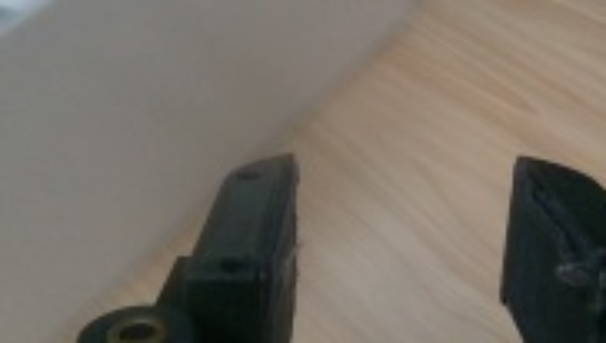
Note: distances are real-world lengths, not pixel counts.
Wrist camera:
### Let me check the distance from the spot at pixel 84,218 to the spot at pixel 144,201. Write numbers in words.
Three centimetres

### Which is further off, the spot at pixel 431,244 or the spot at pixel 4,151?
The spot at pixel 431,244

### Is the spot at pixel 71,184 nearer to the camera than the spot at pixel 311,311, or the other way round?
The spot at pixel 71,184

### Camera-wise, the spot at pixel 44,4 or the spot at pixel 84,218, which is closer?
The spot at pixel 44,4

### What's the range from the camera to the spot at pixel 144,201? Write numbers in words.
Twenty-seven centimetres

